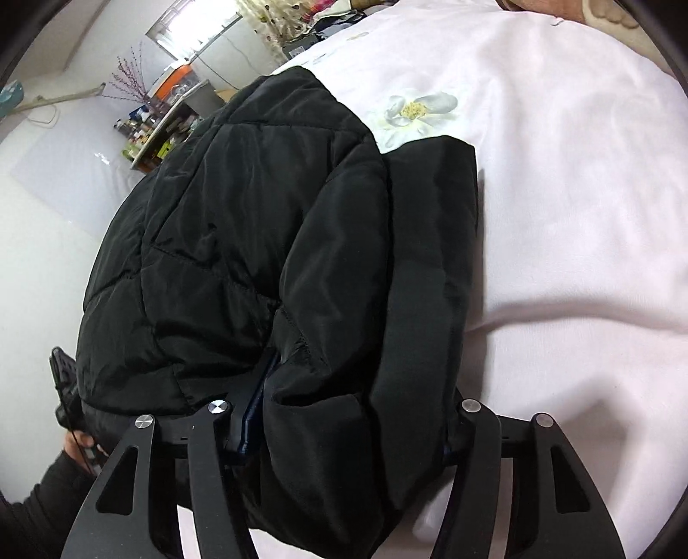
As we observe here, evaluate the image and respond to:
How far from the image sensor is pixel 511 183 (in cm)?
10.8

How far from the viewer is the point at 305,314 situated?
0.284 feet

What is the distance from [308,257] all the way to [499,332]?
3.24 inches

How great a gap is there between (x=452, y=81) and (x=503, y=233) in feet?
0.597

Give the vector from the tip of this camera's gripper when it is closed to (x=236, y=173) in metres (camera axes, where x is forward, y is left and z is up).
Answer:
(0.002, 0.060, 0.102)

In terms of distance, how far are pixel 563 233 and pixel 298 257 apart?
0.381 feet

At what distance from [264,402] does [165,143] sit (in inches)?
80.23

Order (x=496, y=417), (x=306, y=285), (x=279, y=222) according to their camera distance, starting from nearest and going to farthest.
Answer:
(x=496, y=417) < (x=306, y=285) < (x=279, y=222)

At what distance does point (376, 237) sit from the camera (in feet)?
0.303

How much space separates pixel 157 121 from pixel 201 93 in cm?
45.8

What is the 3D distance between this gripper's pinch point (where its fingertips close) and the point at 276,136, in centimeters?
12.8

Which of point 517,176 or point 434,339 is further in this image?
point 517,176

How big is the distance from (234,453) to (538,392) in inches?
4.23

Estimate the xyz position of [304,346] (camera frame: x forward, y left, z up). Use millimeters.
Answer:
(86, 12, -19)

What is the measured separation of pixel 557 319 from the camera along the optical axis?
0.081m

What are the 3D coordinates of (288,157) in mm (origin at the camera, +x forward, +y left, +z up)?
(122, 27, 67)

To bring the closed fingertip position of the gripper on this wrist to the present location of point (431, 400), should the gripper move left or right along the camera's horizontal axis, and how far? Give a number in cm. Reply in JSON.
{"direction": "right", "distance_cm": 2.5}

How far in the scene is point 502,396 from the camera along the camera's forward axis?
8.4 centimetres

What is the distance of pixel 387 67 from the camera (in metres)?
0.246

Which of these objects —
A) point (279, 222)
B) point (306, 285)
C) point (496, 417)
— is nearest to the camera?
point (496, 417)

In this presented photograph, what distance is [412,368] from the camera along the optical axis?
0.074 metres

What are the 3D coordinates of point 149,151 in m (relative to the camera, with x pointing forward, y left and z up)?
(1.356, 1.381, 0.994)

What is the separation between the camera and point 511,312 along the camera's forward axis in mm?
93

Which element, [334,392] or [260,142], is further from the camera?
[260,142]

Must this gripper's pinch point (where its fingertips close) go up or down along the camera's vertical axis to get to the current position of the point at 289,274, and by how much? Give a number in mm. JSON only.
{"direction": "up", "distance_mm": 42}

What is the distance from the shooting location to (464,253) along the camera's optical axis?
0.092 metres
